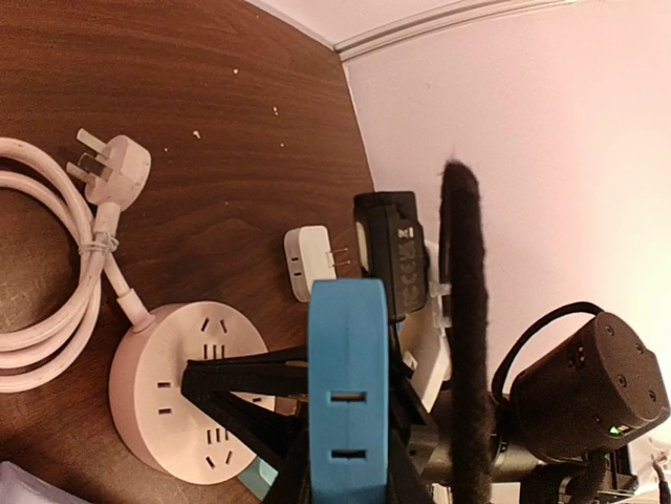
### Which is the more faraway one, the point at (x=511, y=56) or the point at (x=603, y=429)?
point at (x=511, y=56)

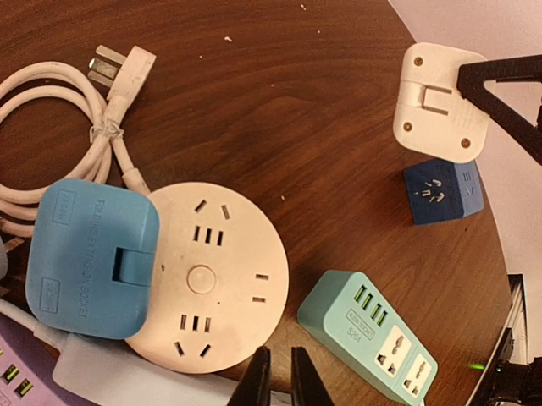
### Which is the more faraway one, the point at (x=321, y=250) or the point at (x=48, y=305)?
point at (x=321, y=250)

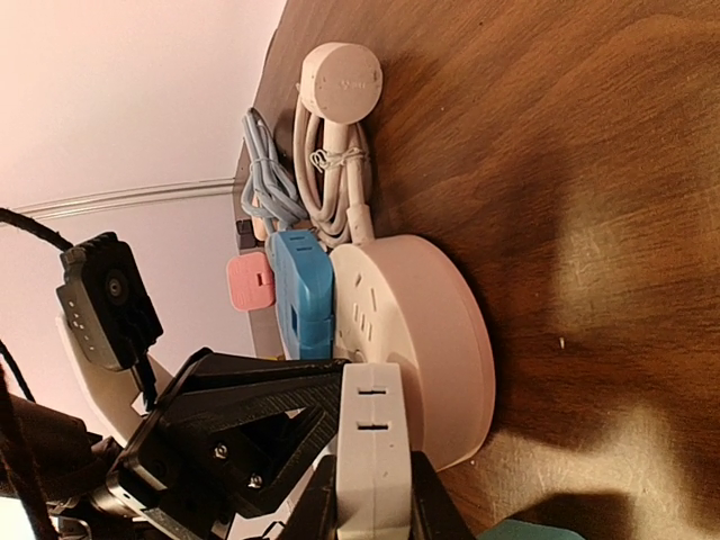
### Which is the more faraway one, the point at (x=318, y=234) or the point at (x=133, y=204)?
point at (x=133, y=204)

